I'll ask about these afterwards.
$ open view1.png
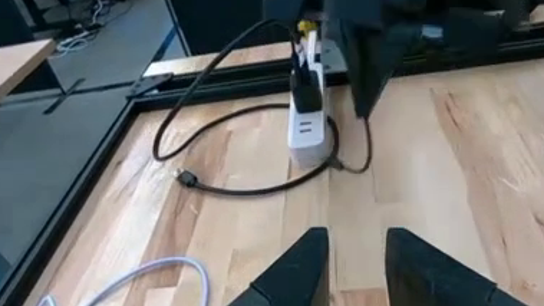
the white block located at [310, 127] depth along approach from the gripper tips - 420 millimeters
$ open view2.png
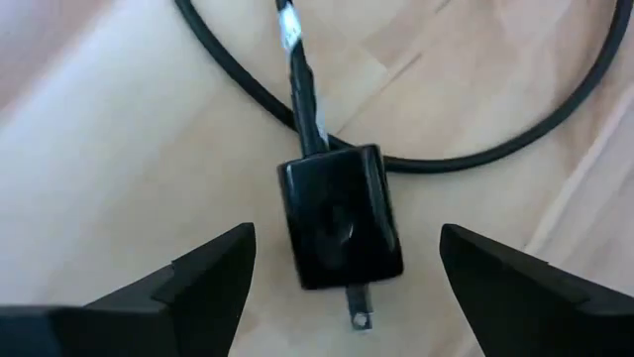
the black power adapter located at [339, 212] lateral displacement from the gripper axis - 4 millimeters to the left
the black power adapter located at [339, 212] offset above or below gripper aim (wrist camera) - 15 millimeters up
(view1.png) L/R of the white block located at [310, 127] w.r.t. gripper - left
